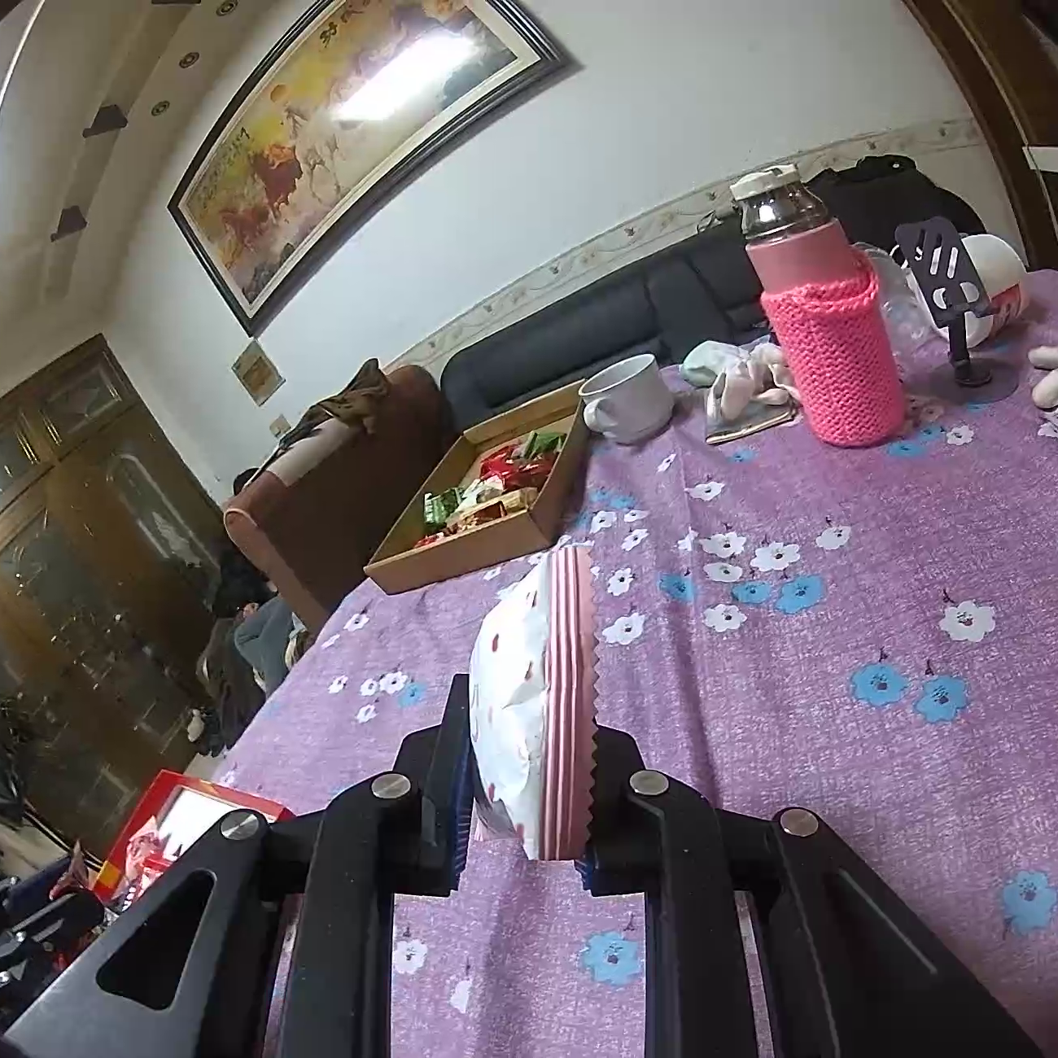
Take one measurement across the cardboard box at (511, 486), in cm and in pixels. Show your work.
Real span ≈ 23.3 cm
Opposite edges: (380, 545), (585, 453)
Span in the image = √((585 − 380)² + (545 − 453)²) = 225 px
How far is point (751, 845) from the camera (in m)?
0.064
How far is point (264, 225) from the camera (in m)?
1.632
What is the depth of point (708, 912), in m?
0.049
